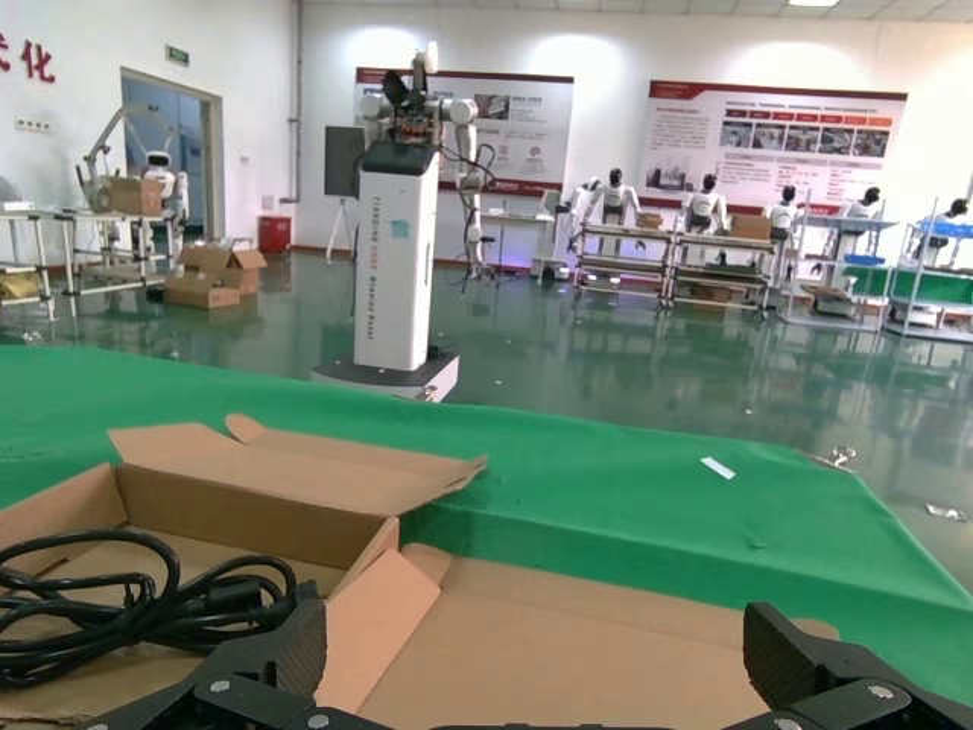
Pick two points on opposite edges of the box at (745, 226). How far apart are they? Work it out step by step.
Physical span ~ 33.7 cm
Edge pixels: (732, 225), (770, 229)
Span in pixels = sqrt((770 - 732)**2 + (229 - 225)**2) = 38 px
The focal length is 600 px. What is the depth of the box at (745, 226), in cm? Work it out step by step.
Distance = focal length * physical span / span in pixels = 600 * 33.7 / 38 = 532.1 cm
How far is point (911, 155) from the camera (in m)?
5.59
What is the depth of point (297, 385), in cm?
84.3
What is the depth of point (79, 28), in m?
4.55
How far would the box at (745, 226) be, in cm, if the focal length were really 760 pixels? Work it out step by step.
Distance = focal length * physical span / span in pixels = 760 * 33.7 / 38 = 674.0 cm
